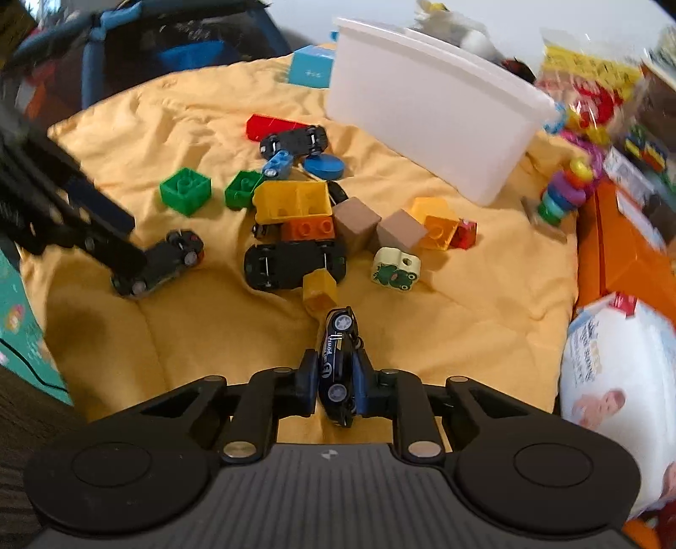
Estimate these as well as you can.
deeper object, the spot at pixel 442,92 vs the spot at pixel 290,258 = spot at pixel 442,92
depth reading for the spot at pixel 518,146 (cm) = 24
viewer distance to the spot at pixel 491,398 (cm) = 7
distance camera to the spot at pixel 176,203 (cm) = 21
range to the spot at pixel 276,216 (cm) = 18
